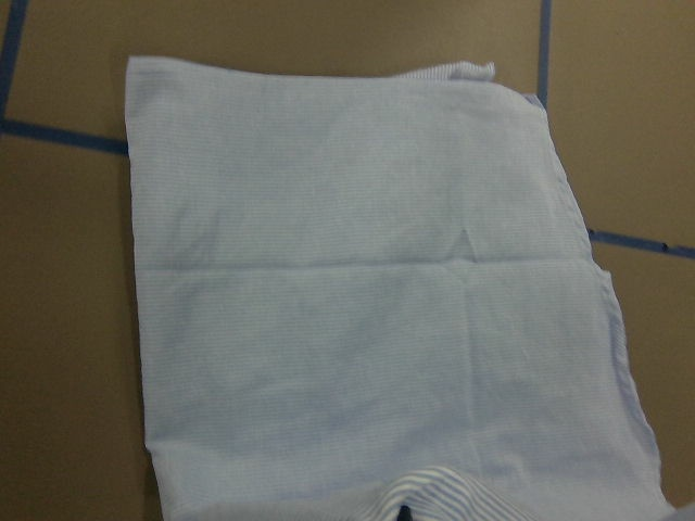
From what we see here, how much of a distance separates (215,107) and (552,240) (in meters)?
0.276

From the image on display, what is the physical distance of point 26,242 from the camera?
0.324 meters

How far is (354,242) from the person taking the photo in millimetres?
367

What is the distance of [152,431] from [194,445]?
27 millimetres

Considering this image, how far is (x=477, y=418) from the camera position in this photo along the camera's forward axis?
1.244 feet

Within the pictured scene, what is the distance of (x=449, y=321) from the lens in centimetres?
38.0

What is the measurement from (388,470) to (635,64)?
0.409 metres

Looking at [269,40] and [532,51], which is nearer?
[269,40]

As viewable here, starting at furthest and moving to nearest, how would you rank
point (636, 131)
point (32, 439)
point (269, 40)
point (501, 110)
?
point (636, 131), point (501, 110), point (269, 40), point (32, 439)

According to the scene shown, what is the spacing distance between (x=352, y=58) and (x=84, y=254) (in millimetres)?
242

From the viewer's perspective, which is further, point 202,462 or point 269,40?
point 269,40

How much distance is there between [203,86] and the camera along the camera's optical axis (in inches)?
13.88

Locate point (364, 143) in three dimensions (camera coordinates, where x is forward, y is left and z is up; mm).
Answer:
(380, -12, 90)

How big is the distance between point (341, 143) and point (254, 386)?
184 millimetres

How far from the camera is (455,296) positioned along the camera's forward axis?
1.254 ft

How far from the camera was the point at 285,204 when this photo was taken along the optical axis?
0.355m

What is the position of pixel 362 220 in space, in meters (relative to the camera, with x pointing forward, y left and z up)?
(0.371, -0.010, 0.031)

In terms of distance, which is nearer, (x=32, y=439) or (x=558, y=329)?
(x=32, y=439)

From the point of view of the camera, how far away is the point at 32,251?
12.77 inches

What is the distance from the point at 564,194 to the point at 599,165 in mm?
52

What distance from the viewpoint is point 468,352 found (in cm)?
38.3

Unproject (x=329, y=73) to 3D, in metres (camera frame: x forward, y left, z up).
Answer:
(0.389, 0.014, 0.147)

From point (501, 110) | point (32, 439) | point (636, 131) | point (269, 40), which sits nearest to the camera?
point (32, 439)
